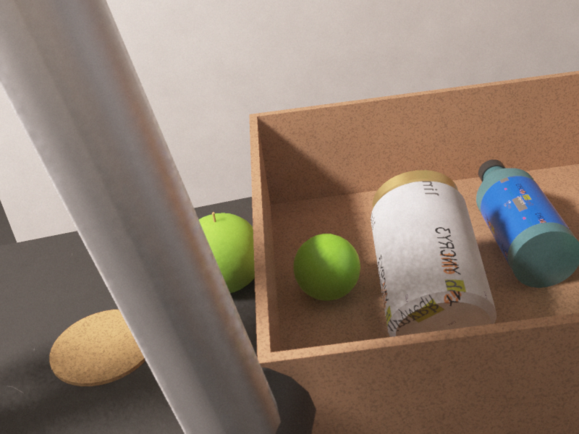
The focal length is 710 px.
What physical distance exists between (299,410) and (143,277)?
157mm

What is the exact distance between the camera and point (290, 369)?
0.477m

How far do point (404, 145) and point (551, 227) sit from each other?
230mm

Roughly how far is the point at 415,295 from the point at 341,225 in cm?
25.2

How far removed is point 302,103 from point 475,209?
450 mm

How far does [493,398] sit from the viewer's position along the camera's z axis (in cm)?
50.4

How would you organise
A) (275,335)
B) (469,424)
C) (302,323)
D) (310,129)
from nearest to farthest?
1. (469,424)
2. (275,335)
3. (302,323)
4. (310,129)

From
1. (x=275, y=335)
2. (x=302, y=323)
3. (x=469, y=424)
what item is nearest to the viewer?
(x=469, y=424)

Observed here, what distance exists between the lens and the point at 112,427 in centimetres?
59.9

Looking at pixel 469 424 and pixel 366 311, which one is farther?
pixel 366 311

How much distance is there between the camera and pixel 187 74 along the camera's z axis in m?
1.111

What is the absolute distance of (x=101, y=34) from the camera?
29.8 cm

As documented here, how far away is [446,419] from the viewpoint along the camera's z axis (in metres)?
0.512

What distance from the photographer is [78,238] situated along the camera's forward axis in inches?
33.68

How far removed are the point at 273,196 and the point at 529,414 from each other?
428mm

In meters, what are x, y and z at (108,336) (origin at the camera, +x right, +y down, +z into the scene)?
(-0.175, 0.116, 0.691)

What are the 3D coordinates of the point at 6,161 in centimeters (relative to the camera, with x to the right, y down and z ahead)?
(-44.8, -8.8, 112.9)

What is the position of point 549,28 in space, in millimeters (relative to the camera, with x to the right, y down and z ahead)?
(432, -313, 1185)

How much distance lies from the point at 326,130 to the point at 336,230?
0.379 ft

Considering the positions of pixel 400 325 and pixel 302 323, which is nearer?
pixel 400 325

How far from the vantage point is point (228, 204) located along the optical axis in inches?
34.72

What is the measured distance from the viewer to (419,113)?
81.2 cm
